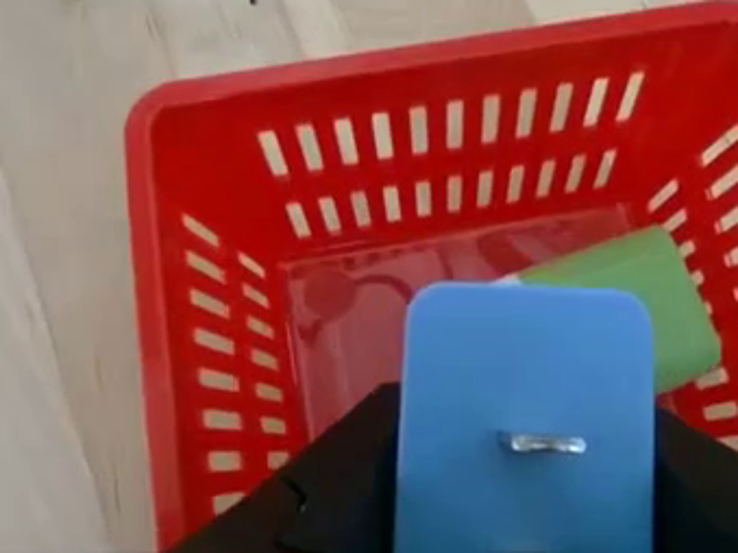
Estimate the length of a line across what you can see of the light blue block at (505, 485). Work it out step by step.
Real span ≈ 2.9 cm
Edge pixels: (397, 485), (654, 485)
Apparent span = 654 - 397 = 257 px
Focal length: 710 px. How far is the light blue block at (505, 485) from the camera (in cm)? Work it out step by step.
Depth = focal length × real span / apparent span = 710 × 2.9 / 257 = 8.0 cm
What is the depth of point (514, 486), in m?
0.08
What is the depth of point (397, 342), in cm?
16.4
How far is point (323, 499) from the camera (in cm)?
6.9
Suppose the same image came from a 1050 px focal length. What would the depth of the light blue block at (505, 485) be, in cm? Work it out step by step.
Depth = focal length × real span / apparent span = 1050 × 2.9 / 257 = 11.8 cm
